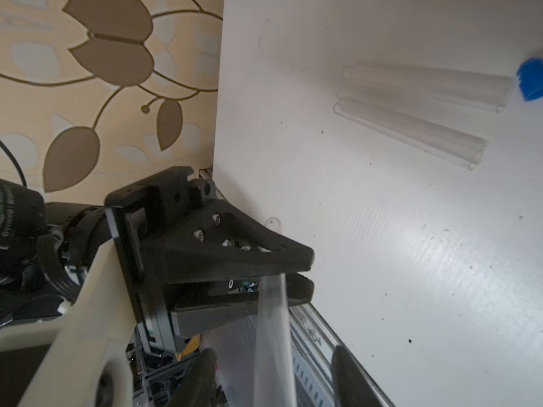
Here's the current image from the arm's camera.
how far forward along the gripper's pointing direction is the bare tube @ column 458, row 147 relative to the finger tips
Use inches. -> 5.7
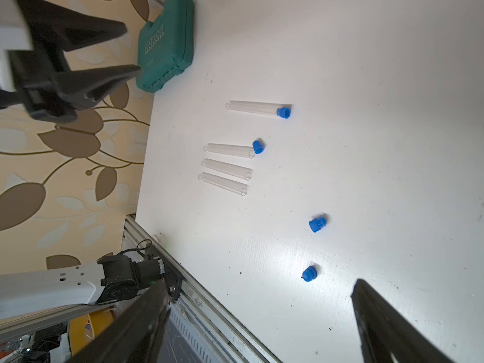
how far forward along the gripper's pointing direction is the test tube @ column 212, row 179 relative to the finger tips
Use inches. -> 13.2
